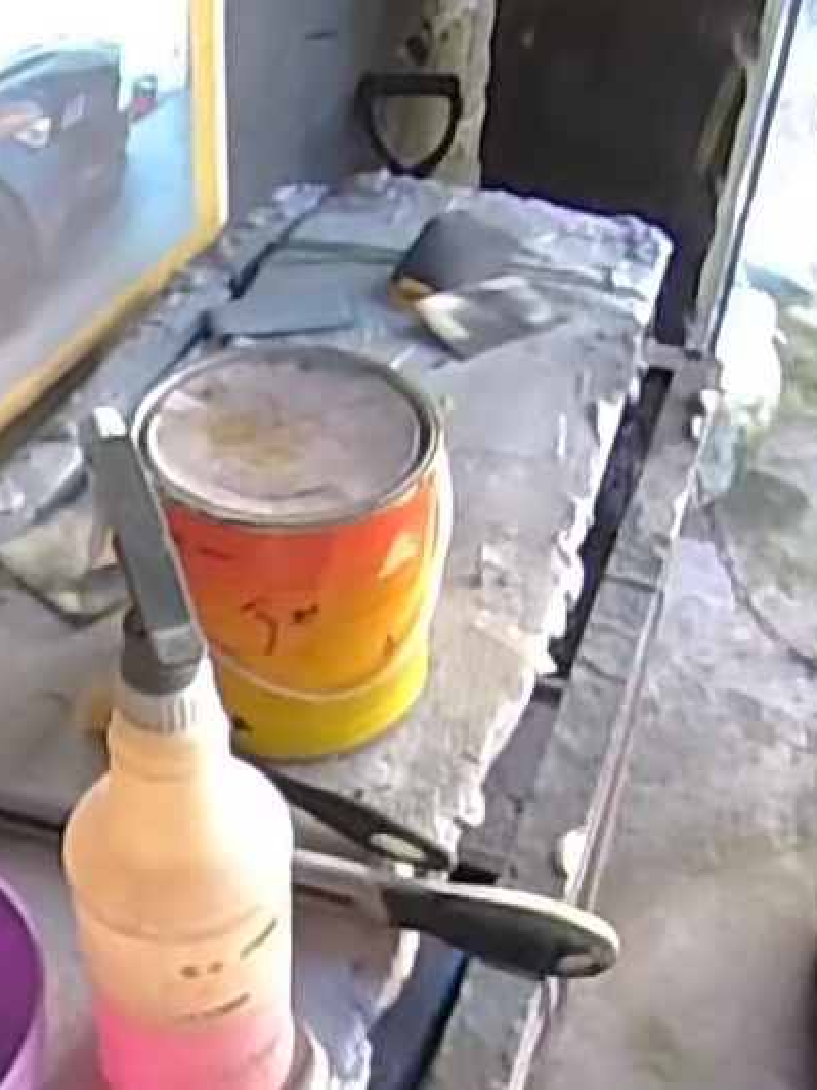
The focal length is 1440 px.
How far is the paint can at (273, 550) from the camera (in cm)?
77.7
